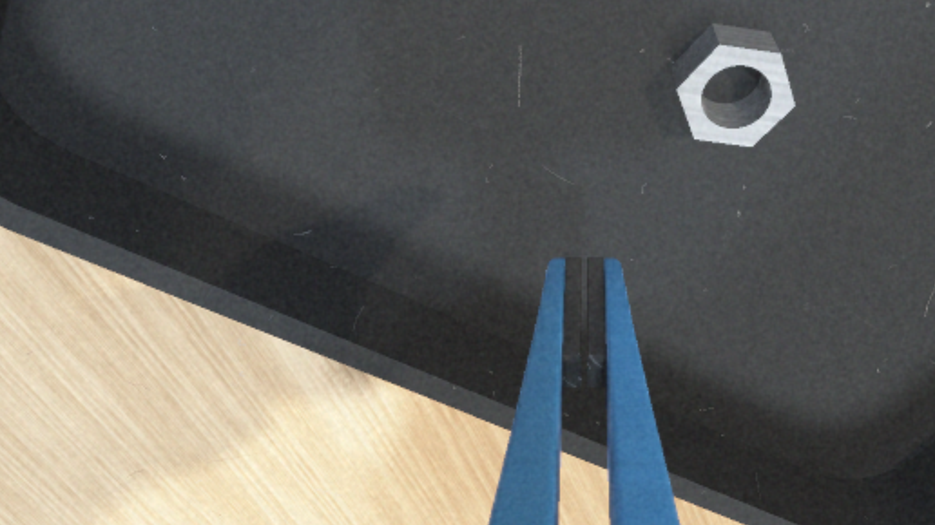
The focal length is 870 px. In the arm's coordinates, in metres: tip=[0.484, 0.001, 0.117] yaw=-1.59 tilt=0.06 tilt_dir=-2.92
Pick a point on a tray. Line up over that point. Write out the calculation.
Tray: at (502, 102)
Where the gripper would land: (579, 62)
Error right in the image ≈ -0.015 m
Error up in the image ≈ -0.008 m
Image right, in the arm's axes = (cos(yaw), sin(yaw)) = (cos(-1.59), sin(-1.59)) = (-0.019, -1.000)
Image up, in the arm's axes = (-sin(yaw), cos(yaw)) = (1.000, -0.019)
Move = error right · image right + error up · image up = -0.015 · (-0.019, -1.000) + (-0.008) · (1.000, -0.019) = (-0.008, 0.015) m
New position = tip + move = (0.484, 0.001) + (-0.008, 0.015) = (0.476, 0.016) m
Distance to move = √((-0.008)² + 0.015²) = 0.017 m
Lined up before moving (within 0.02 m)? 0.017 < 0.02, so yes
